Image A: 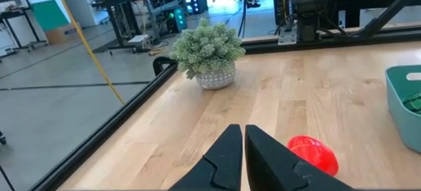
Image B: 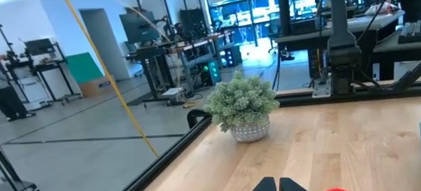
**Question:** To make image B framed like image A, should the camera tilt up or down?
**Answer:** Down.

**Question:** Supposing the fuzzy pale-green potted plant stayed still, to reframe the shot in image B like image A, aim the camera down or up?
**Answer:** Down.

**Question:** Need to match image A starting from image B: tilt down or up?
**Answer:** Down.

